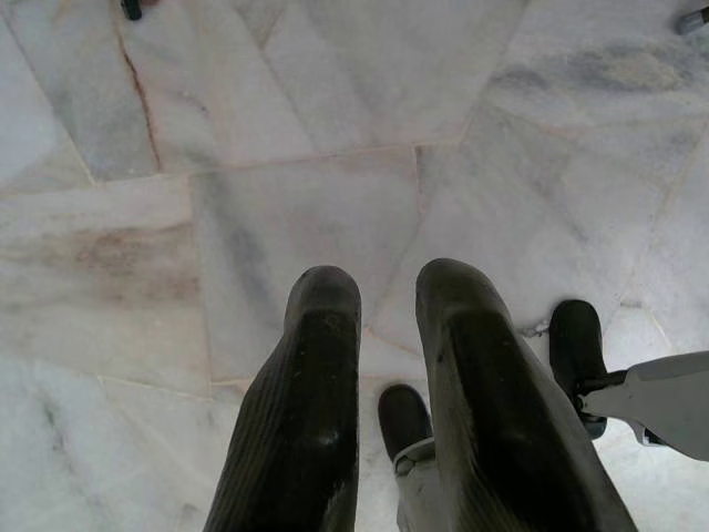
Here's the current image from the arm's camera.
what is distance between point (225, 172) and point (565, 98)
(Unit: cm)

52.3 cm.

Distance of point (106, 430) from the lens? (Unit: cm)

66.0 cm.

From the camera, how far is point (225, 172)? (Unit: cm)

67.5 cm.

